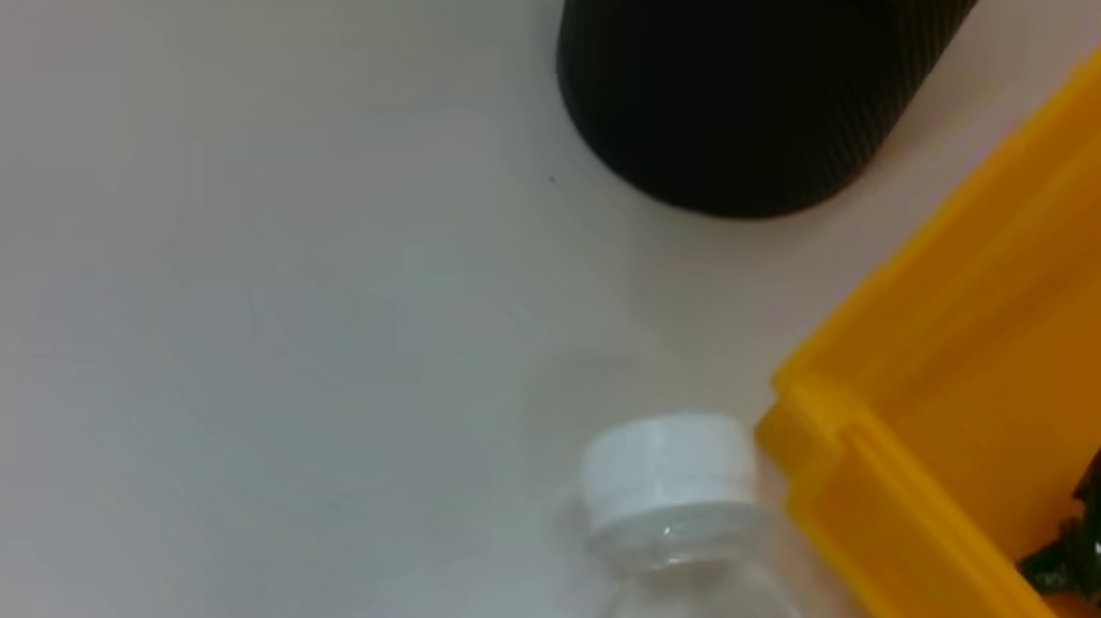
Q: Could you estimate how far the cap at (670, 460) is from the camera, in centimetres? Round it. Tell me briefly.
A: Maybe 22 centimetres.
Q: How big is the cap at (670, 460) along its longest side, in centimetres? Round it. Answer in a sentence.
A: My estimate is 3 centimetres.
